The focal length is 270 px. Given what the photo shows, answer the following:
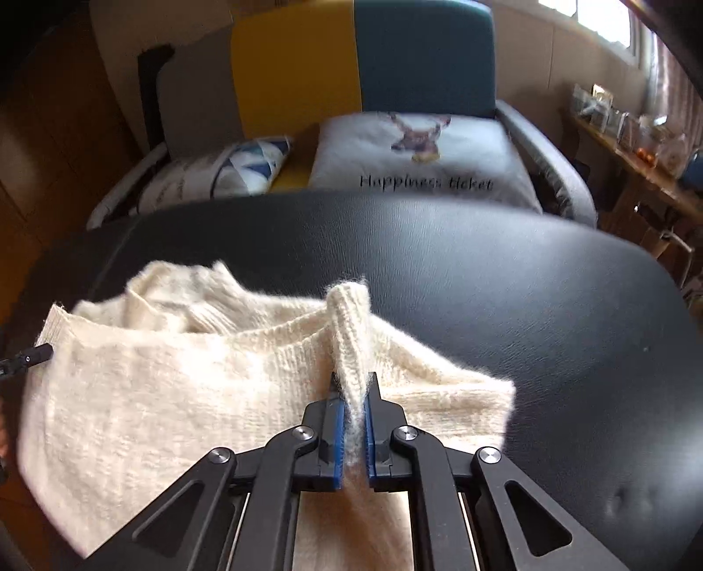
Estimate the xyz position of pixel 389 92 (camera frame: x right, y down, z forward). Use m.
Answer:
(0.104, -0.576, 0.556)

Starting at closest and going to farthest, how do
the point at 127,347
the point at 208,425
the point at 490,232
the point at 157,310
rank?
1. the point at 208,425
2. the point at 127,347
3. the point at 157,310
4. the point at 490,232

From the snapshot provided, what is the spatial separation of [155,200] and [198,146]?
308 millimetres

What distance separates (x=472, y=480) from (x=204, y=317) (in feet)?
0.659

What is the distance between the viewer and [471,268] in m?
0.216

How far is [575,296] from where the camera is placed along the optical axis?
0.620ft

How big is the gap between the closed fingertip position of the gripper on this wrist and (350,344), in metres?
0.023

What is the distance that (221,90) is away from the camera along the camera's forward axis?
1.907 ft

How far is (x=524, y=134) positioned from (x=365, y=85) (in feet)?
1.402

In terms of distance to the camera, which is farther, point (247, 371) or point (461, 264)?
point (461, 264)

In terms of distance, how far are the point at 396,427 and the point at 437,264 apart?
169 millimetres

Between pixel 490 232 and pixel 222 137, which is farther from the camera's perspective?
pixel 222 137

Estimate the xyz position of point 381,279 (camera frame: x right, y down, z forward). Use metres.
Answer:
(0.025, -0.023, 0.219)

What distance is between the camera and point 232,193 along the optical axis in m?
0.548

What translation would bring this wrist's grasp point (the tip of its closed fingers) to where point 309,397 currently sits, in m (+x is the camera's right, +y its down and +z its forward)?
(-0.024, 0.012, 0.011)

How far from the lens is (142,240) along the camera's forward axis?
1.027 ft

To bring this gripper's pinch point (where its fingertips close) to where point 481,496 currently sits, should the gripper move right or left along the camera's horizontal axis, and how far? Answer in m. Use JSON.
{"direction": "right", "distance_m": 0.036}

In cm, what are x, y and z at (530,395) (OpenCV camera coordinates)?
(12.6, 6.2, 15.4)

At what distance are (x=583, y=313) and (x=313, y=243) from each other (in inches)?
10.38

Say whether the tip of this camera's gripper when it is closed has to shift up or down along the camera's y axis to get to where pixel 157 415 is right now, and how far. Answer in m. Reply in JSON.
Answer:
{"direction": "down", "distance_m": 0.038}

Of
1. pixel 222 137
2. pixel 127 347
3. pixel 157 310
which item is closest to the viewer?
pixel 127 347

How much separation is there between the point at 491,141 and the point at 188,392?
2.273 ft

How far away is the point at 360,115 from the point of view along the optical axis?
0.566 m

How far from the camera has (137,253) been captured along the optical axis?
0.296 m

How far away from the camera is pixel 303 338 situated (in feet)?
0.539

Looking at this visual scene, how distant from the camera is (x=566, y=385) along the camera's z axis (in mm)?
151

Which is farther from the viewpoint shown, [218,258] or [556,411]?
[218,258]
